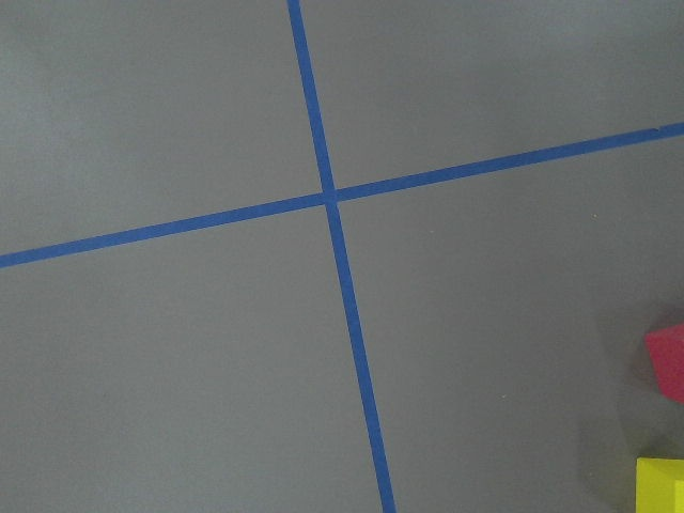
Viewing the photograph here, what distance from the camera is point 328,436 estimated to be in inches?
14.97

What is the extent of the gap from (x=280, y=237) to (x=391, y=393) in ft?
0.49

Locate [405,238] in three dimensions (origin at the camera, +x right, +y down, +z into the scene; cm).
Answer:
(5.1, -1.6, 39.5)

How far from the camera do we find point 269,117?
40.3 cm

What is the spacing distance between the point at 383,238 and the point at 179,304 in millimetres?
171

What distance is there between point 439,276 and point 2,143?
377 mm

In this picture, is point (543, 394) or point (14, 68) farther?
point (14, 68)

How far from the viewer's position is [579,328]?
1.263 feet

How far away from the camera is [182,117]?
1.335 feet

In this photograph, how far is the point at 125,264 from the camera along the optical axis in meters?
0.40

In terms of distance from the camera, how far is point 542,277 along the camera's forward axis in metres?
0.39

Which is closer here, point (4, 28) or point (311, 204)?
point (311, 204)

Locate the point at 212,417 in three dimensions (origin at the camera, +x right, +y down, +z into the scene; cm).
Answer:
(-10.1, 12.4, 38.6)

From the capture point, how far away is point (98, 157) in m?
0.41

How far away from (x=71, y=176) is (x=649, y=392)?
489 millimetres

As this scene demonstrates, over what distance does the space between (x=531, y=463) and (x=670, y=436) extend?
108 mm

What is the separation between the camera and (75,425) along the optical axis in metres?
0.39

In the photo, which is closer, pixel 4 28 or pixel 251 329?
pixel 251 329

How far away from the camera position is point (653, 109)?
0.40m

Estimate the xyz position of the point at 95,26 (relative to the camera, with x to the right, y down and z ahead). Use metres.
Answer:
(-0.209, -0.197, 0.419)

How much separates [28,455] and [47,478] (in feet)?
0.08
